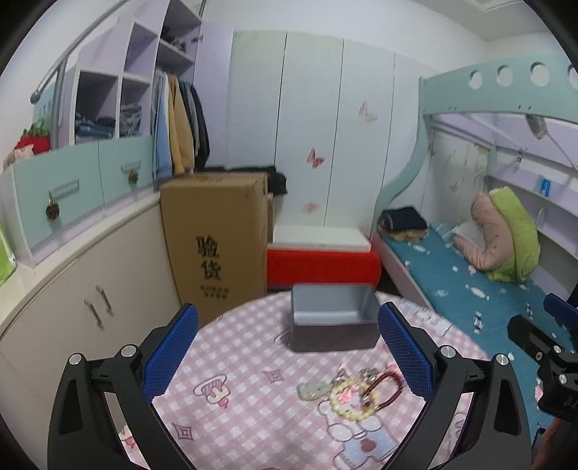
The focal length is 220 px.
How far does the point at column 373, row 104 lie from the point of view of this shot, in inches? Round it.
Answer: I'd estimate 51 in.
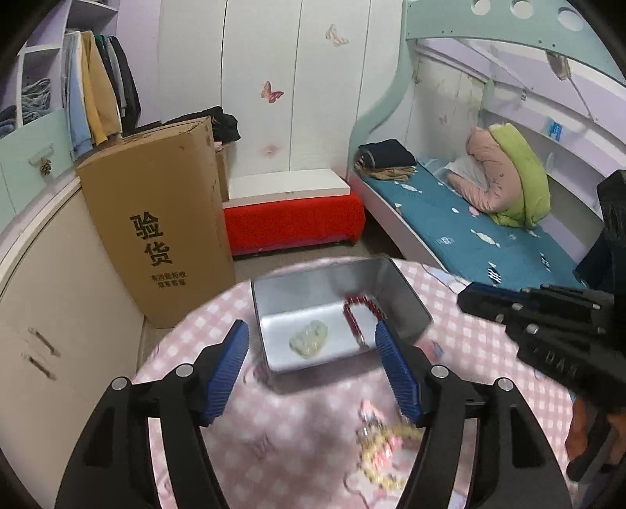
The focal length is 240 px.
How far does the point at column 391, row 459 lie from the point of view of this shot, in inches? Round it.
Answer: I'd estimate 6 in.
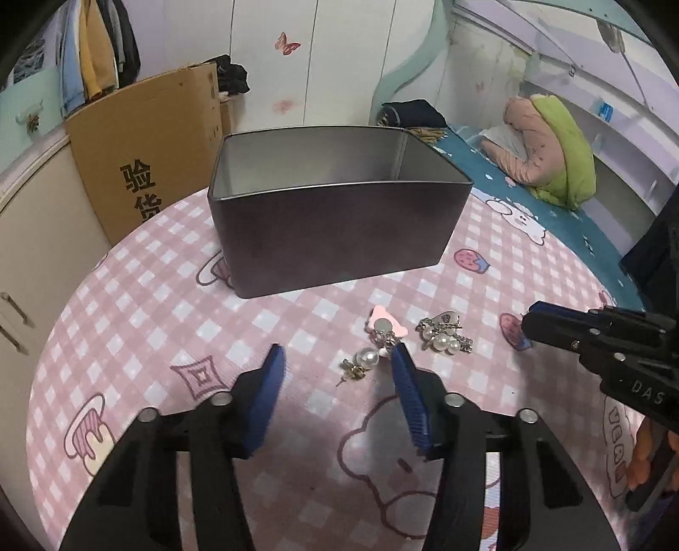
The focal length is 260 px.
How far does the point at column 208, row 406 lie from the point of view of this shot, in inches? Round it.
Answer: I'd estimate 3 in.
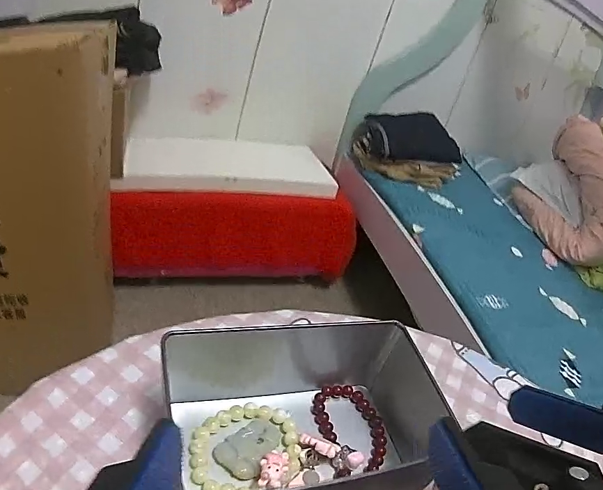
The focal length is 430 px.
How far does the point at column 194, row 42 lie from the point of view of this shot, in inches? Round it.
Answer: I'd estimate 49 in.
